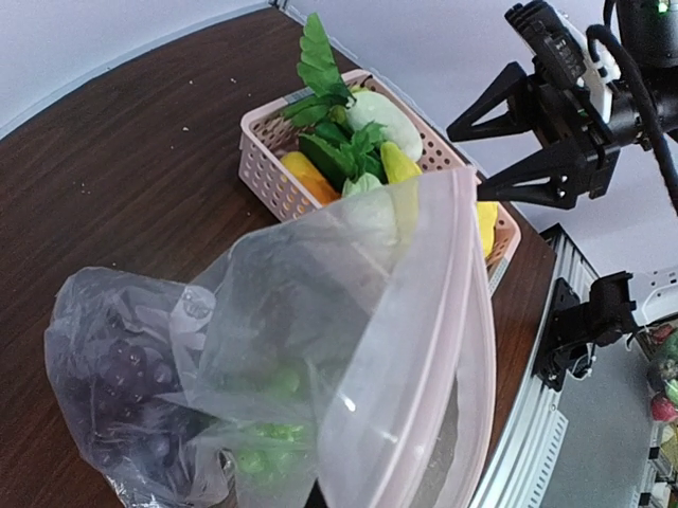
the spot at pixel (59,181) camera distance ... 28.5 centimetres
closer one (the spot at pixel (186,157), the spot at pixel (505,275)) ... the spot at pixel (186,157)
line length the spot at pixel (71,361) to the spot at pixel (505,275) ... 53.9 centimetres
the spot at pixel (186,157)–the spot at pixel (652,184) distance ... 71.3 centimetres
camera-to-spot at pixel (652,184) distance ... 45.3 centimetres
